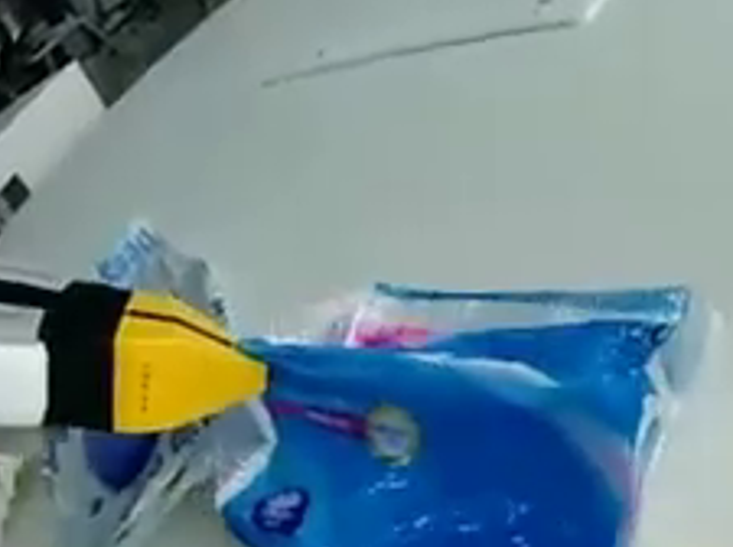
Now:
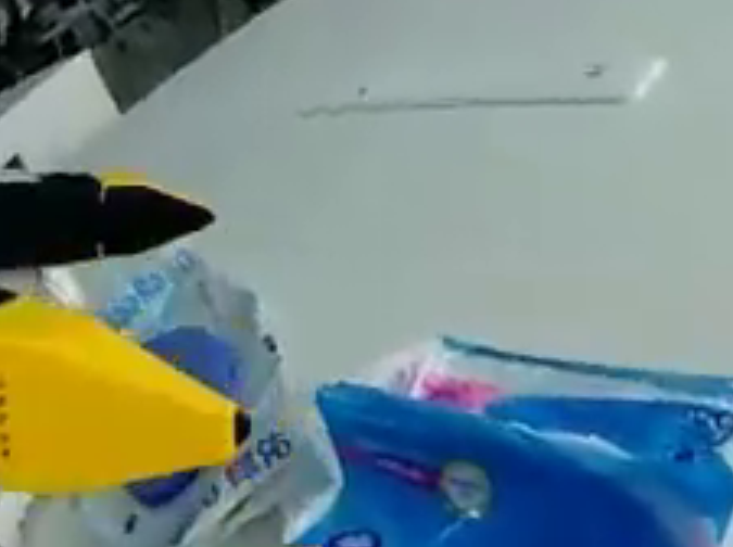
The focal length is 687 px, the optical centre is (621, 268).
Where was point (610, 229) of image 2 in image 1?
[554, 152]
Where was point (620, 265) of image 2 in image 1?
[562, 187]
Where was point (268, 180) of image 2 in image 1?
[235, 154]
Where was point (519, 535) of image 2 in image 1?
[443, 478]
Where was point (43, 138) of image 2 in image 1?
[38, 150]
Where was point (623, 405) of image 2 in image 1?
[555, 331]
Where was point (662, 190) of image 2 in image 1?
[608, 107]
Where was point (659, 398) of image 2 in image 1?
[591, 319]
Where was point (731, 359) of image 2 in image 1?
[675, 272]
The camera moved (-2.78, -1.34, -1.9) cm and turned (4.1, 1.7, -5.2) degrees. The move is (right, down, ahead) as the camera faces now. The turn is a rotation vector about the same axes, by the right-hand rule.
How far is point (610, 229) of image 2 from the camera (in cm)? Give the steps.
Match in image 1: (554, 152)
Lens distortion: small
Corrected for the turn = (554, 152) rotated by (-4.1, -1.7, 5.2) degrees = (543, 195)
Shift in x = 543 - 610 = -67 px
Pixels from centre = 543 - 621 = -78 px
Depth = (focal length · move right - pixels from centre · move ahead) / shift = (687 · (-2.78) - (-78) · (-1.9)) / (-67) = (-1909.86 - 148.2) / (-67) = -2058.06 / (-67) = 30.7 cm
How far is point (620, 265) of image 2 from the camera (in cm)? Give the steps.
Match in image 1: (562, 187)
Lens distortion: small
Corrected for the turn = (562, 187) rotated by (-4.1, -1.7, 5.2) degrees = (547, 230)
Shift in x = 547 - 620 = -73 px
Pixels from centre = 547 - 621 = -74 px
Depth = (focal length · move right - pixels from centre · move ahead) / shift = (687 · (-2.78) - (-74) · (-1.9)) / (-73) = (-1909.86 - 140.6) / (-73) = -2050.46 / (-73) = 28.1 cm
